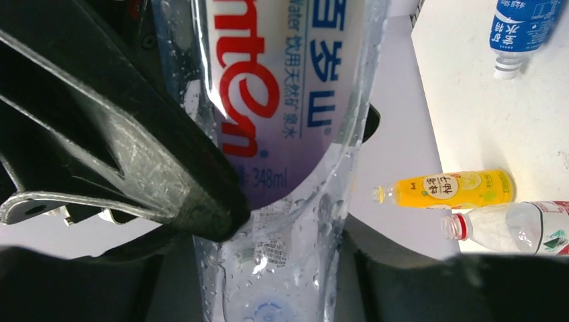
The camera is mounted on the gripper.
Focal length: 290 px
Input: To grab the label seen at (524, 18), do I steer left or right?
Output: right
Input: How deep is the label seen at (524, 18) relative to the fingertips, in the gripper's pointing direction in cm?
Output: 29.1 centimeters
